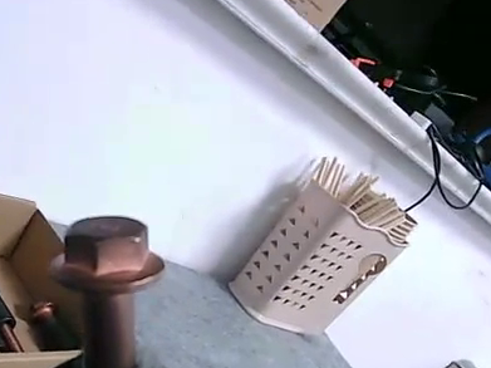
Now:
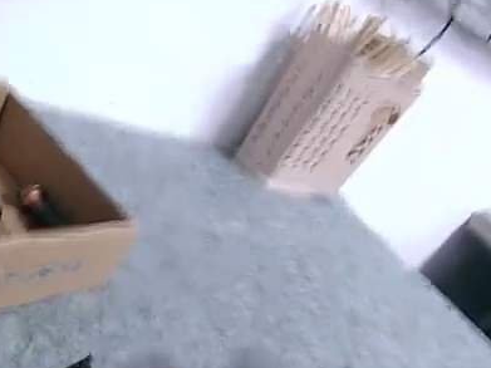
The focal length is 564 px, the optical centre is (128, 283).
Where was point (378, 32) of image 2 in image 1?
[370, 189]
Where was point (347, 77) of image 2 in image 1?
[340, 226]
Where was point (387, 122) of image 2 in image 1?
[374, 270]
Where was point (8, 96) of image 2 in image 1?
[33, 216]
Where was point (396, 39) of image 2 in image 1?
[386, 197]
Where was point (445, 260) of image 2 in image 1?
out of view
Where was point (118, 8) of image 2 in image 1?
[140, 149]
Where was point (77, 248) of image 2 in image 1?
out of view
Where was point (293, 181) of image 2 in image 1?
[283, 317]
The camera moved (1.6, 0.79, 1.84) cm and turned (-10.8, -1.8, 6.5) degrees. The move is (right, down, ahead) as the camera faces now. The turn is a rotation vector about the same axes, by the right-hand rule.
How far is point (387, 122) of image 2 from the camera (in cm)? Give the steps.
Same point in image 1: (374, 270)
Lens distortion: small
Without the rotation = (374, 270) rotated by (10.8, 1.8, -6.5) degrees = (393, 131)
Parallax in y = 131 − 122 = 9 px, too small to triangulate
Depth by eye ≈ 65.0 cm
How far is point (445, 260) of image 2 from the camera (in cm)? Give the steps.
Same point in image 1: out of view, so can't triangulate
Depth by eye ≈ 116.9 cm
